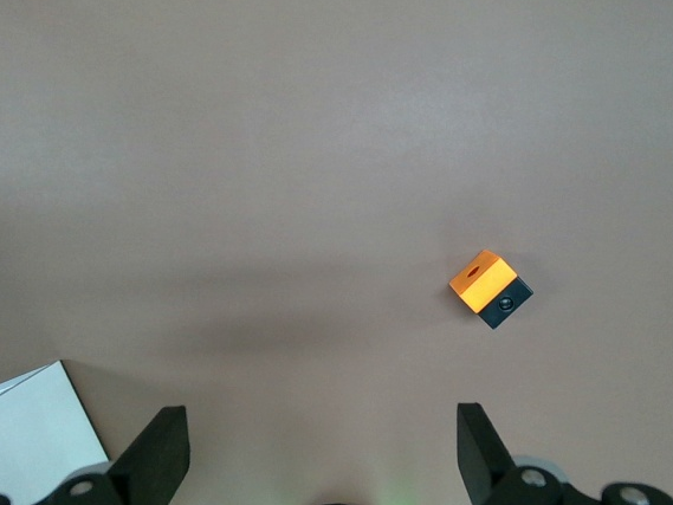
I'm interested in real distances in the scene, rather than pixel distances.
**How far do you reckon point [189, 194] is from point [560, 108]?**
51.5 cm

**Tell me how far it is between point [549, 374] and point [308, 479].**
39.5 cm

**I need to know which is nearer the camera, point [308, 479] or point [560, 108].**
point [560, 108]

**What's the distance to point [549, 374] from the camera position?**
65.8 cm

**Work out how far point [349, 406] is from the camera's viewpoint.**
68.1 cm

